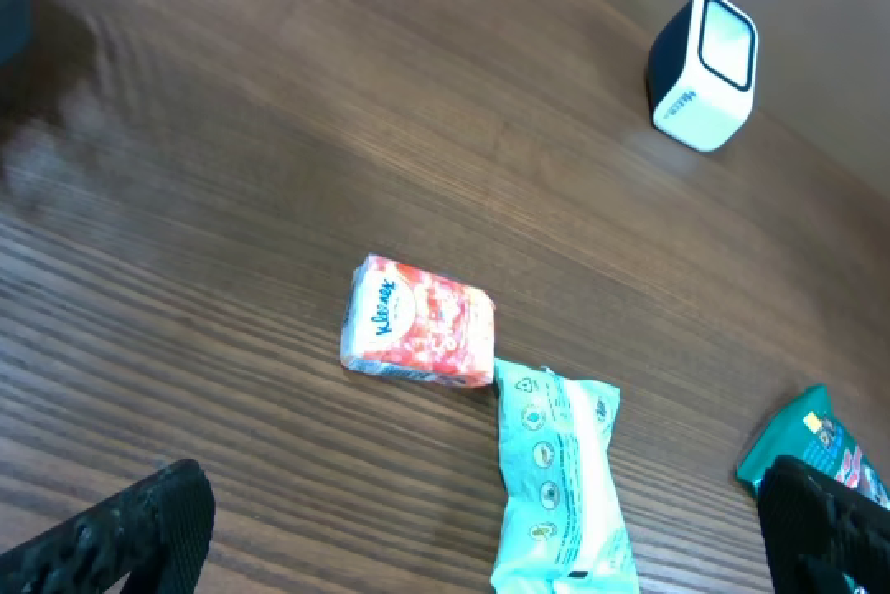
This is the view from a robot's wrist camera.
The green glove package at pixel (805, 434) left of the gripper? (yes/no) No
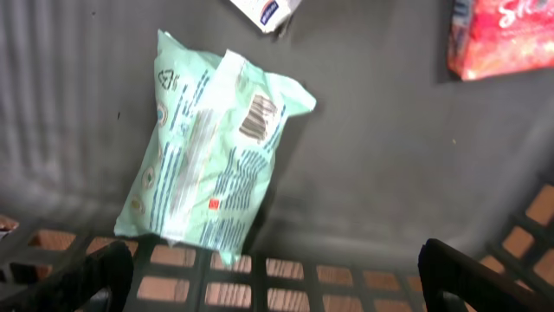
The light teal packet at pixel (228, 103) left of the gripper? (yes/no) Yes
